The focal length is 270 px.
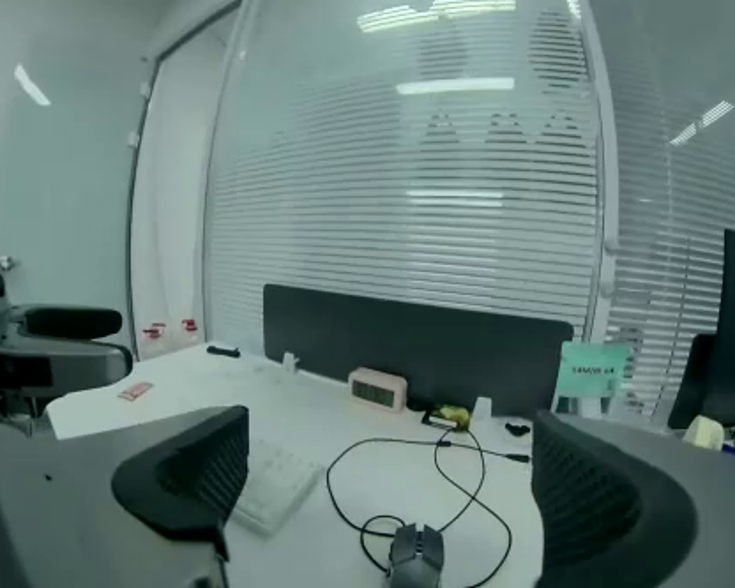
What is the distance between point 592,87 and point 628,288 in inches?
19.43

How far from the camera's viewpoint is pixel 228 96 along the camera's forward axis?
89.3 centimetres

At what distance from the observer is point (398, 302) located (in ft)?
2.06

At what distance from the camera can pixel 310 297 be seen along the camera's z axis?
74.0 cm

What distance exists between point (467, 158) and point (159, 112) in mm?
2019

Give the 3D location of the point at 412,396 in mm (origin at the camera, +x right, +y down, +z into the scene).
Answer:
(111, 257, 644)

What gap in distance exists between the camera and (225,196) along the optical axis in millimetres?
931

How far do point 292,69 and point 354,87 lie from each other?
301 mm

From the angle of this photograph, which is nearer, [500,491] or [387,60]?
[500,491]

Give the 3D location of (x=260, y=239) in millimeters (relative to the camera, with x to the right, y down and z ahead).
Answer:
(-366, -184, 868)

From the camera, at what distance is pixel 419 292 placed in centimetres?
66.0

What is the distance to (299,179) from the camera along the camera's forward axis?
30.82 inches

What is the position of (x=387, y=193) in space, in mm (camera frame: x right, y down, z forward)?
(52, -265, 672)

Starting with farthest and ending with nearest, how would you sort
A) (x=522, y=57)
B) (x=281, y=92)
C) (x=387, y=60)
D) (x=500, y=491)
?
(x=281, y=92) → (x=387, y=60) → (x=522, y=57) → (x=500, y=491)

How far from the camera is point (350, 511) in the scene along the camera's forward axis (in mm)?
340

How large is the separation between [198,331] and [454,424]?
1062mm

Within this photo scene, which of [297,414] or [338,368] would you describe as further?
[338,368]

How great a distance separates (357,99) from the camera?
2.221 ft

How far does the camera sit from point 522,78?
0.49 meters

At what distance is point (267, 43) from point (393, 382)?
1321 millimetres

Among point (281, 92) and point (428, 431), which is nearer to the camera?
point (428, 431)

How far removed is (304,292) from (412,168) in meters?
0.45

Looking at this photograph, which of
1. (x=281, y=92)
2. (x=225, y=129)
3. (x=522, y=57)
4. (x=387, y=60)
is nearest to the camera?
(x=522, y=57)
